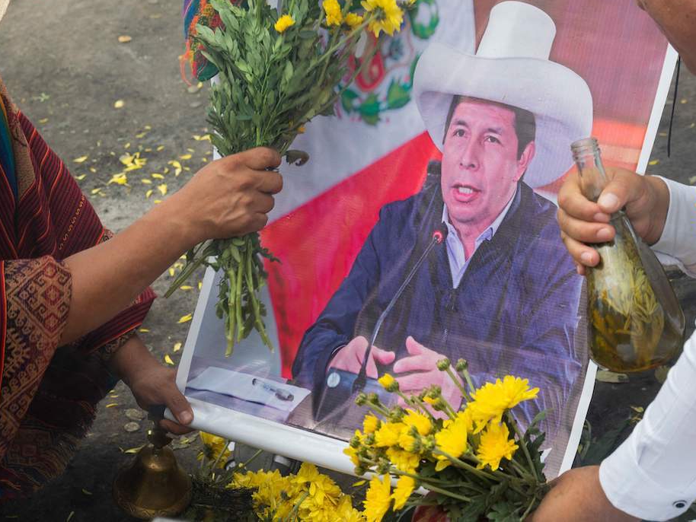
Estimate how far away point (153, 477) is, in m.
2.309
